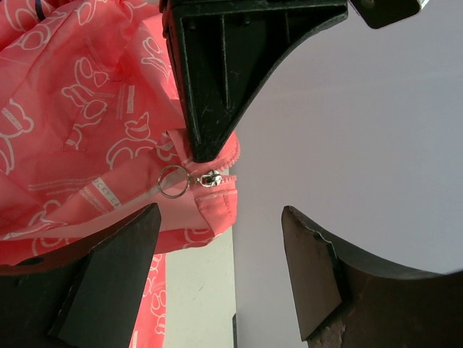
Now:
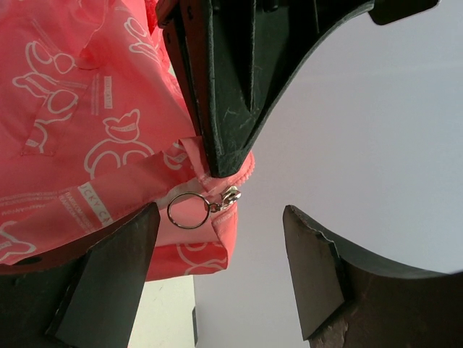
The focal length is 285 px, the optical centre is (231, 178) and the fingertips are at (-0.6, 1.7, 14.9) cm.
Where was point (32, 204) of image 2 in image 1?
[67, 188]
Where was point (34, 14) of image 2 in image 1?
[89, 34]
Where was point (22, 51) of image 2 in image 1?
[72, 66]
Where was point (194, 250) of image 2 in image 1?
[198, 233]
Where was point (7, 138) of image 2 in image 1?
[53, 137]
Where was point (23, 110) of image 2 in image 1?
[66, 116]
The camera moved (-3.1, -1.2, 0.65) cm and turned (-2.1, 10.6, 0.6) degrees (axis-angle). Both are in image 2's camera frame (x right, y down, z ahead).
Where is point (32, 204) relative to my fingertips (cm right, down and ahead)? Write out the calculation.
Match in image 1: (67, 188)
Lens distortion: small
Corrected for the turn = (67, 188) rotated by (2.1, -10.6, -0.6) degrees = (-12, 180)
Shift in x = -12 - 32 = -44 px
Pixels from centre = -12 - 231 = -243 px
Depth = (focal length · move right - pixels from centre · move ahead) / shift = (285 · (-3.1) - (-243) · 0.65) / (-44) = (-883.5 - (-157.95)) / (-44) = -725.55 / (-44) = 16.5 cm
Right of the camera ≈ -11.7 cm
Down from the camera ≈ 1.6 cm
Offset = (right, down, depth) - fingertips = (-11.7, 1.6, 16.5) - (-0.6, 1.7, 14.9) = (-11.1, -0.1, 1.6) cm
Would the fingertips close on that exact spot? no
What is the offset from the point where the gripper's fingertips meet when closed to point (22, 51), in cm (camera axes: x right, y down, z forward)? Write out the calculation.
Match in image 1: (72, 66)
Lens distortion: small
Corrected for the turn = (72, 66) rotated by (2.1, -10.6, -0.6) degrees = (-11, 39)
Shift in x = -11 - 22 = -33 px
Pixels from centre = -11 - 231 = -242 px
Depth = (focal length · move right - pixels from centre · move ahead) / shift = (285 · (-3.1) - (-242) · 0.65) / (-33) = (-883.5 - (-157.3)) / (-33) = -726.2 / (-33) = 22.0 cm
Right of the camera ≈ -16.5 cm
Down from the camera ≈ -10.0 cm
Offset = (right, down, depth) - fingertips = (-16.5, -10.0, 22.0) - (-0.6, 1.7, 14.9) = (-15.9, -11.7, 7.1) cm
Would the fingertips close on that exact spot? no
